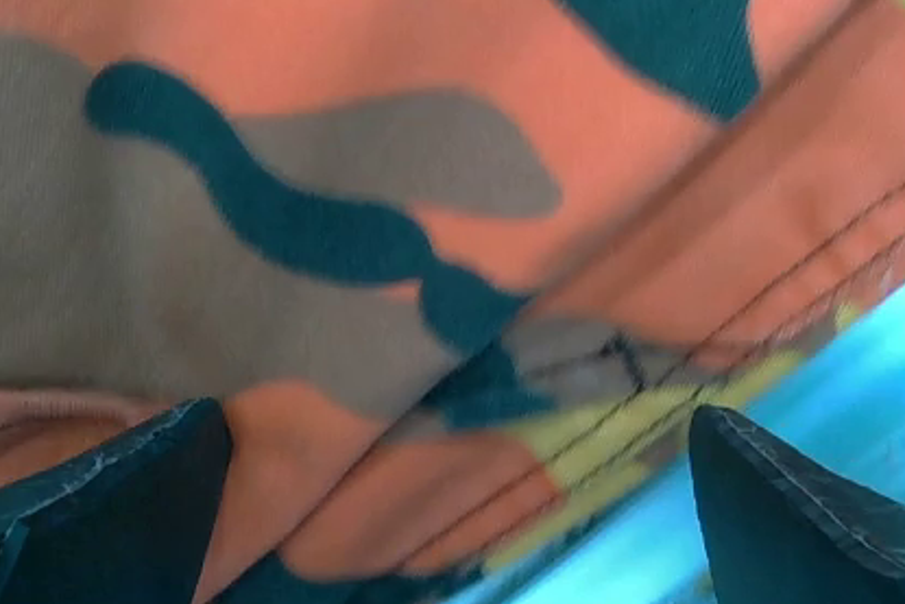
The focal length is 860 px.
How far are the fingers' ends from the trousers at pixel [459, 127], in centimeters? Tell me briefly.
The Euclidean distance from the gripper fingertips to the trousers at pixel [459, 127] is 5 centimeters.
